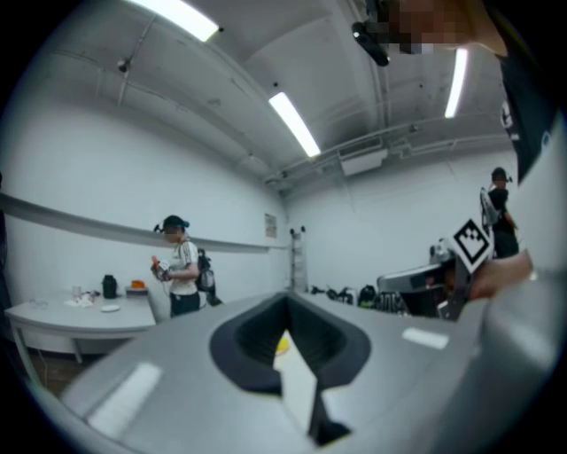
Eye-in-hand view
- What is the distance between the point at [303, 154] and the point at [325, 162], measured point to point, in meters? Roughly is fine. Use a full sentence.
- The segment joining the point at [303, 154] and the point at [325, 162] has a length of 0.5 m.
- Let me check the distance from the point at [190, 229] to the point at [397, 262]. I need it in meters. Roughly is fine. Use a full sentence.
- The distance separating the point at [190, 229] and the point at [397, 262] is roughly 3.6 m.
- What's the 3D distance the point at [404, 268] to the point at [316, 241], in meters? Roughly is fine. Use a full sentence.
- In the real scene, the point at [404, 268] and the point at [316, 241] are separated by 2.0 m, point to point.
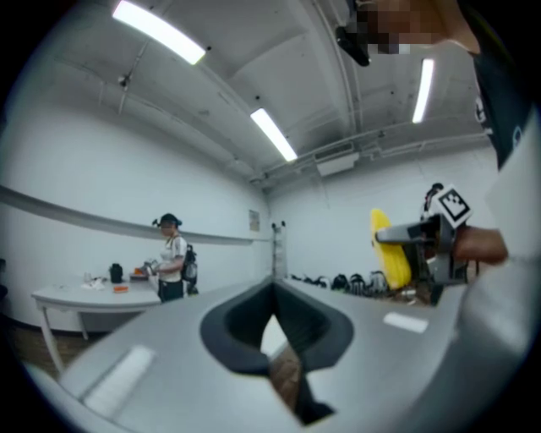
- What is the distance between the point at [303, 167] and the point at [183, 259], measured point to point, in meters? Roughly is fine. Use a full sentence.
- The segment joining the point at [303, 167] and the point at [183, 259] has a length of 3.0 m.
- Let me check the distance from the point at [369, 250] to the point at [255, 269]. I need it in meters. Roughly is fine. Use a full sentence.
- The distance separating the point at [369, 250] and the point at [255, 269] is roughly 2.7 m.
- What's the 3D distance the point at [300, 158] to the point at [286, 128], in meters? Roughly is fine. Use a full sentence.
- In the real scene, the point at [300, 158] and the point at [286, 128] are separated by 0.9 m, point to point.
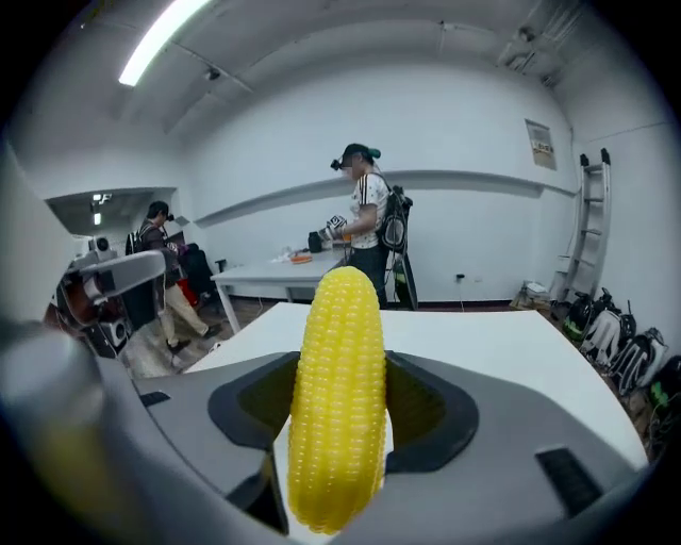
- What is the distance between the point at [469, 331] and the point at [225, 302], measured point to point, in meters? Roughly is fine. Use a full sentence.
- The segment joining the point at [469, 331] and the point at [225, 302] has a length of 1.6 m.
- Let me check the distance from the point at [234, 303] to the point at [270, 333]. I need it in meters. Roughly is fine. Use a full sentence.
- The distance separating the point at [234, 303] and the point at [270, 333] is roughly 2.5 m.
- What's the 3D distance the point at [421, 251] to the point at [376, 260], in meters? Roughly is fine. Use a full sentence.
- In the real scene, the point at [421, 251] and the point at [376, 260] are separated by 0.8 m, point to point.
